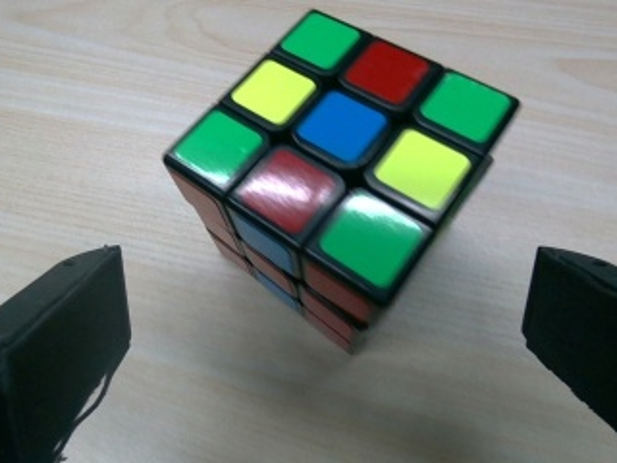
Please give distance of point (83,99) from the scrambled colour cube seen at (342,164). A rough figure will do.
14 centimeters
Range to the scrambled colour cube seen at (342,164)? A rough figure will do.
8 centimeters
What distance is there between point (238,269) and point (218,249)? A rough figure will do.
1 centimeter
So how far away from us is point (369,375) in this picture? A rough figure will do.
12 centimeters
What's the spatial distance between point (494,56) and point (369,375)? A rough figure will do.
14 centimeters
Tell me which of point (83,99) and point (218,249) is more distant from the lens.
Point (83,99)
